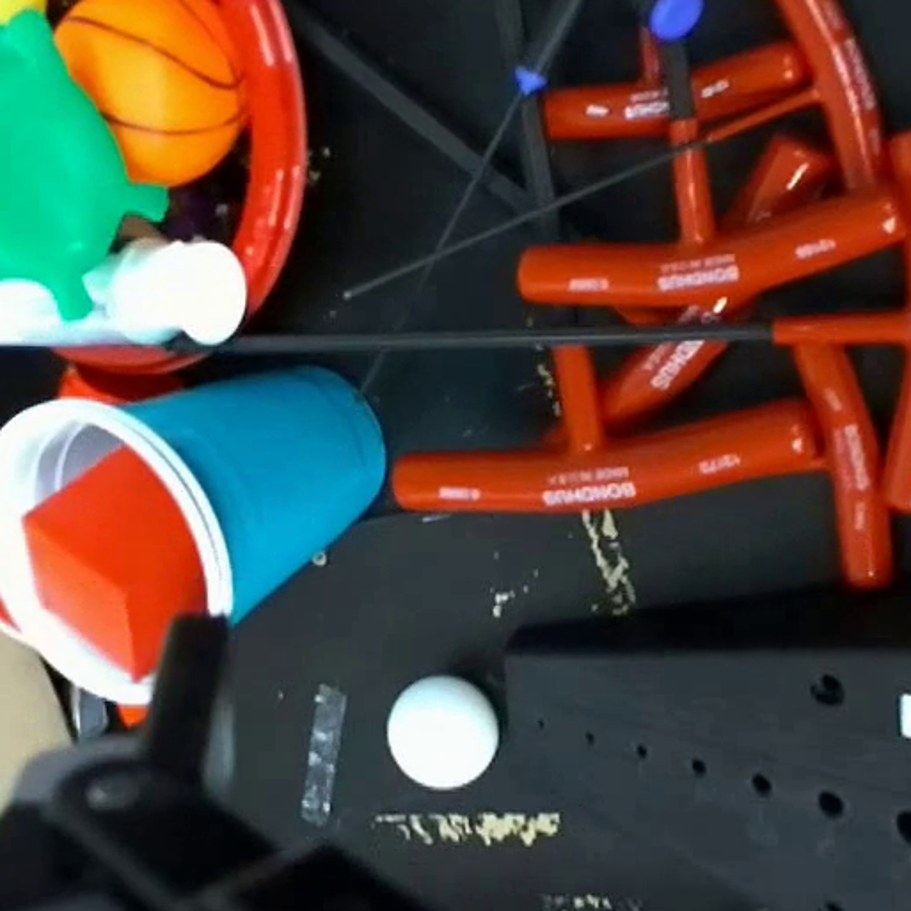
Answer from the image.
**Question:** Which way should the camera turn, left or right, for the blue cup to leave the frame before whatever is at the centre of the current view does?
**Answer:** Right.

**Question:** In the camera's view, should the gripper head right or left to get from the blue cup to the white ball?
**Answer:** Right.

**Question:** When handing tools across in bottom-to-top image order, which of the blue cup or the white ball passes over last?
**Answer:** The blue cup.

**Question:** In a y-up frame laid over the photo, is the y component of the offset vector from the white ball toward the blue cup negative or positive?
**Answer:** Positive.

